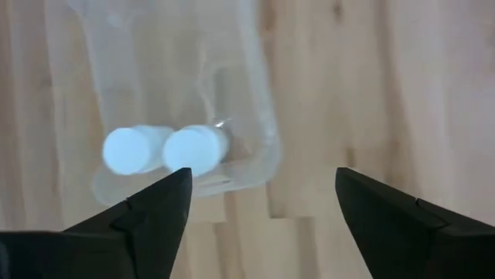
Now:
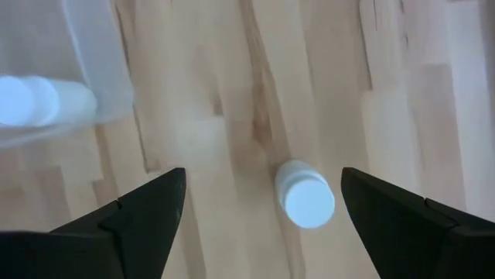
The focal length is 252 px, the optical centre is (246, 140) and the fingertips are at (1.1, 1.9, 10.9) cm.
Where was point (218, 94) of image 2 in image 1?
[351, 146]
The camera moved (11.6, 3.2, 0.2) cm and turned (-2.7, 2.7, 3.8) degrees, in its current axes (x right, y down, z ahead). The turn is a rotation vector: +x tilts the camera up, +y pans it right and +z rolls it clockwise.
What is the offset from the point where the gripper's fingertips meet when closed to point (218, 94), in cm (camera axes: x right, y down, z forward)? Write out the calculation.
Match in image 1: (351, 146)
Lens distortion: small
Without the rotation = (351, 146) rotated by (2.7, -2.7, -3.8) degrees = (337, 128)
Disparity in x = 337 - 218 = 119 px
Pixels from centre = 337 - 246 = 91 px
Depth = (focal length * move right - pixels from centre * move ahead) / disparity = (252 * 11.6 - 91 * 0.2) / 119 = (2923.2 - 18.2) / 119 = 2905 / 119 = 24.4 cm
Right of the camera = (x - centre x) * depth / focal length = (218 - 246) * 24.4 / 252 = -2.7 cm
Down from the camera = (y - centre y) * depth / focal length = (94 - 140) * 24.4 / 252 = -4.5 cm
Offset = (right, down, depth) - fingertips = (-2.7, -4.5, 24.4) - (1.1, 1.9, 10.9) = (-3.8, -6.4, 13.5) cm
Would the fingertips close on that exact spot? no
